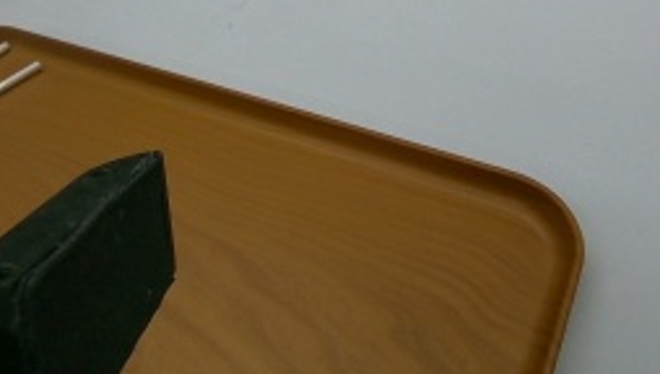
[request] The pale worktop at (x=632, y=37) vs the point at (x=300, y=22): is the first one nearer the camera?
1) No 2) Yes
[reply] 2) Yes
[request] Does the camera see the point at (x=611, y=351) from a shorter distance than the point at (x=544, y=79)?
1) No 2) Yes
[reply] 2) Yes
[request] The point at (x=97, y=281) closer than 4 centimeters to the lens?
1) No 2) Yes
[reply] 1) No
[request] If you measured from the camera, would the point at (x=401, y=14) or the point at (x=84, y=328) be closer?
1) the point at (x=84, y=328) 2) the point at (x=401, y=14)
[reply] 1) the point at (x=84, y=328)
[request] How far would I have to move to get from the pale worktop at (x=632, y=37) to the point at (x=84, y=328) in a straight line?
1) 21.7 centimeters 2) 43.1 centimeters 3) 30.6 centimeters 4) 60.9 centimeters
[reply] 3) 30.6 centimeters
